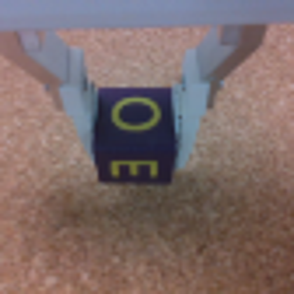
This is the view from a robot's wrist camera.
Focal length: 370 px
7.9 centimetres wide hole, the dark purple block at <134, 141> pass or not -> yes
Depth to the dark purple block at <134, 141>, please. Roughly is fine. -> 16 centimetres
